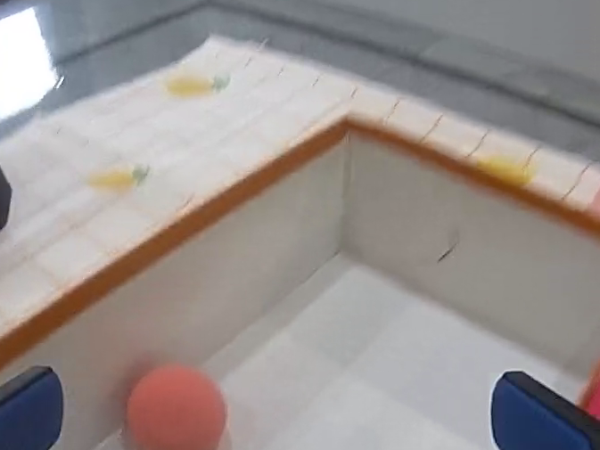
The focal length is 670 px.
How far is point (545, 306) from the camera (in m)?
0.370
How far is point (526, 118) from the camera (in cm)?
143.2
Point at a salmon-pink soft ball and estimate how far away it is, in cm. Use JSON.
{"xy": [178, 405], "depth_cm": 32.2}
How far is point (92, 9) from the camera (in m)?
2.097
